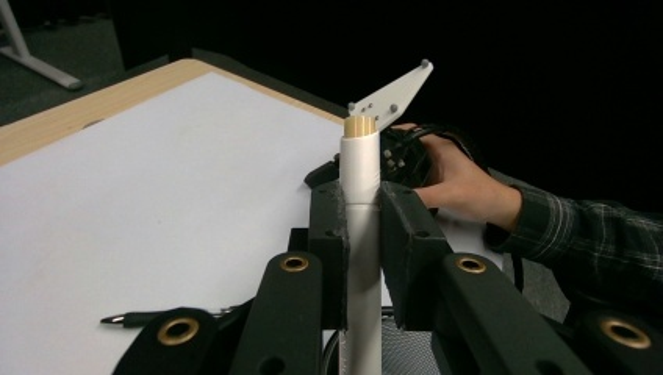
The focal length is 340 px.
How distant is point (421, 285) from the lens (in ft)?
0.251

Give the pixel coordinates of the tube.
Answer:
(360, 180)

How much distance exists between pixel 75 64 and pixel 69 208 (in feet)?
5.986

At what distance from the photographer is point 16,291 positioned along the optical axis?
26.0 cm

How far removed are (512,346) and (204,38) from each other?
166.3 centimetres

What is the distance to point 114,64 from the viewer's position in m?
1.747

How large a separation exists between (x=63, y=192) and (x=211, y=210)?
144mm

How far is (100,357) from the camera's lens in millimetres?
238

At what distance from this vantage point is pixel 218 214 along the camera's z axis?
349 millimetres

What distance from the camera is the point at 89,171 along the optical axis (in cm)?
36.1

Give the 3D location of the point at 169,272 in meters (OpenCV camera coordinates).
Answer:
(-0.141, 0.074, 0.293)

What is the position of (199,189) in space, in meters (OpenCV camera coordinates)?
(-0.144, 0.002, 0.369)

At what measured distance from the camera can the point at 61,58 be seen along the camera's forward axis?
1704mm

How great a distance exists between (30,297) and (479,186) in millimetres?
387

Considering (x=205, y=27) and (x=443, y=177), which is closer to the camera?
(x=443, y=177)

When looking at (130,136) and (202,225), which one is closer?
(202,225)

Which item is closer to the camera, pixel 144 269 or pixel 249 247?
pixel 144 269

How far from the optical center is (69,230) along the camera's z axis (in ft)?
1.000
